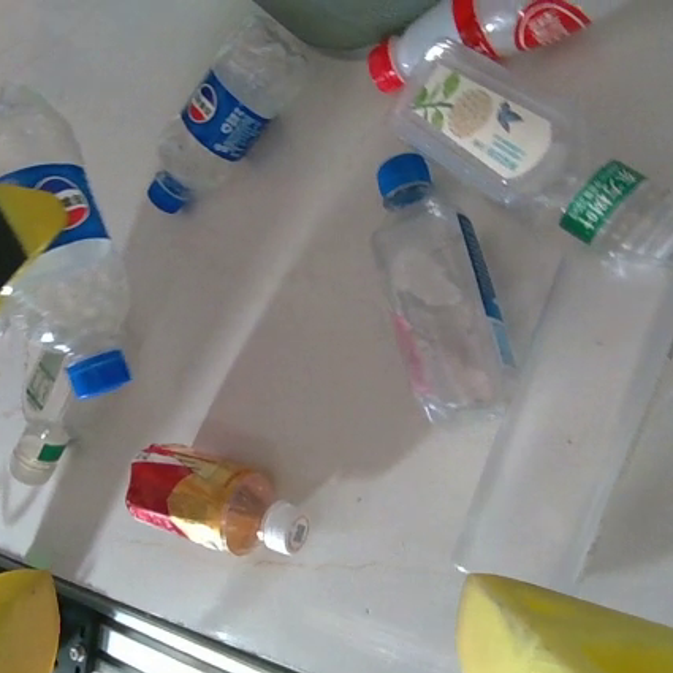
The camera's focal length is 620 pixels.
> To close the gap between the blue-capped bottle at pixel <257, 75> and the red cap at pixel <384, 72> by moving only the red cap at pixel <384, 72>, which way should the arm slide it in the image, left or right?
left
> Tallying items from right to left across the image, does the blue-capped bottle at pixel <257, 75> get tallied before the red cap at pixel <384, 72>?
no
